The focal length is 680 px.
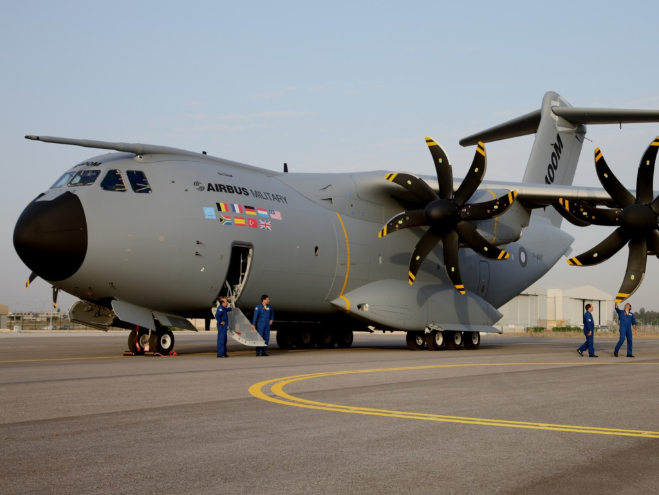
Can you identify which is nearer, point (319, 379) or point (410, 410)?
point (410, 410)

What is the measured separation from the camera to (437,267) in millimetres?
21656

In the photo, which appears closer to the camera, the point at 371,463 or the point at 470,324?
the point at 371,463

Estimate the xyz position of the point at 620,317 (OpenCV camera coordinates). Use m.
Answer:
(7.51, 1.80, 17.53)

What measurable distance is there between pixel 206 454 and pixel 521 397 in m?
4.64

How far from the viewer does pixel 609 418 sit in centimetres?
664

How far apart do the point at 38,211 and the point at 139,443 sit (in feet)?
34.5

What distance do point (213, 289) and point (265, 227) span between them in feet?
6.78

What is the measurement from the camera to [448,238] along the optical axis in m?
19.1

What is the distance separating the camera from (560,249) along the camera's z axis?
26312 millimetres

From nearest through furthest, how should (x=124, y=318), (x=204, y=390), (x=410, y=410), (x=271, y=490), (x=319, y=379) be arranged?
(x=271, y=490) → (x=410, y=410) → (x=204, y=390) → (x=319, y=379) → (x=124, y=318)

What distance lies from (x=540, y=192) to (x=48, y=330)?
45.1 m

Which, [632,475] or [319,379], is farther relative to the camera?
[319,379]

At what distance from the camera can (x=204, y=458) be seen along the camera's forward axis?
4.80m

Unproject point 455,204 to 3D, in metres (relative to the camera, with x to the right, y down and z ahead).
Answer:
(3.50, -1.19, 18.92)

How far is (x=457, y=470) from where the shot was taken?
4.48 meters

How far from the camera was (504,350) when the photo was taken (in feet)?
69.6

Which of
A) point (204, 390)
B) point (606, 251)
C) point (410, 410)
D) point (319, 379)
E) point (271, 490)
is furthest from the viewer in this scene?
point (606, 251)

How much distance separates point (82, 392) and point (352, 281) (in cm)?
1144

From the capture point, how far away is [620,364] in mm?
14484

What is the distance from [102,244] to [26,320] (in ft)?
239

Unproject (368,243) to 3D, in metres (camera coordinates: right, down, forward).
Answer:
(1.14, -0.12, 19.88)

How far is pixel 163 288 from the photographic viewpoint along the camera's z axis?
605 inches
